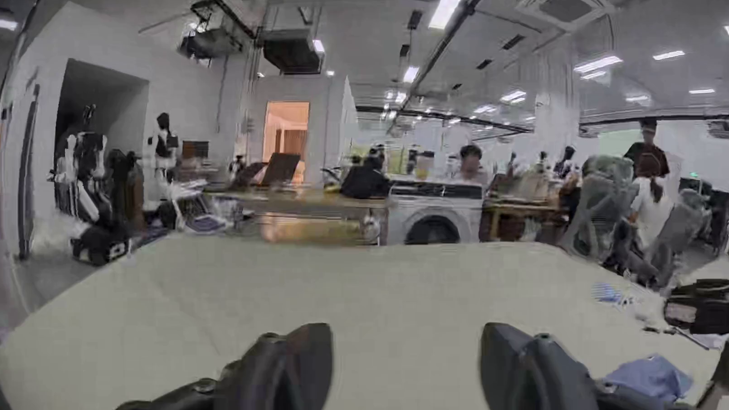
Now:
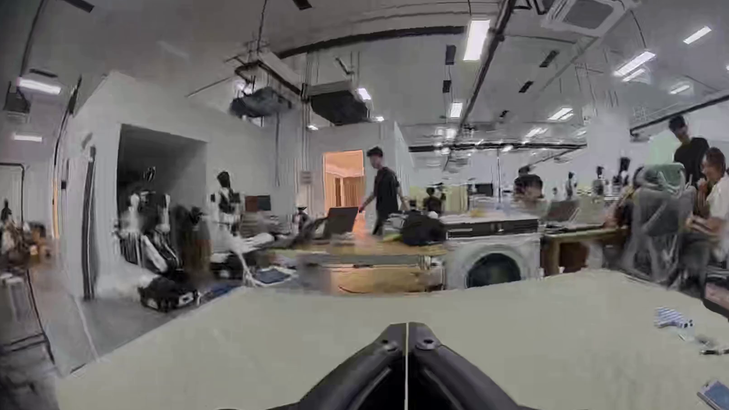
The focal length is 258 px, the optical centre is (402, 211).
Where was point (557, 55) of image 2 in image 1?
[523, 40]
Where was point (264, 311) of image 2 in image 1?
[198, 259]
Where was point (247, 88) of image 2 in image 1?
[201, 27]
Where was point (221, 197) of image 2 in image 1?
[159, 140]
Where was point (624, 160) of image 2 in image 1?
[570, 150]
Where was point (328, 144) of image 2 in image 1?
[274, 93]
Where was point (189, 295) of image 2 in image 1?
[120, 246]
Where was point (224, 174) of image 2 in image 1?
[164, 116]
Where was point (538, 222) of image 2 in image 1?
[481, 191]
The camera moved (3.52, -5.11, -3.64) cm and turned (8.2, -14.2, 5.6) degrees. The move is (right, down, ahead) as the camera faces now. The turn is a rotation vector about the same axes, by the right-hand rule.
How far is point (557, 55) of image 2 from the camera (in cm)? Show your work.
Match in image 1: (523, 40)
Lens distortion: too large to triangulate
Depth by eye ≈ 586.2 cm
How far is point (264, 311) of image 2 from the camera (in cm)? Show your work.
Match in image 1: (198, 259)
Lens distortion: too large to triangulate
Depth by eye ≈ 89.2 cm
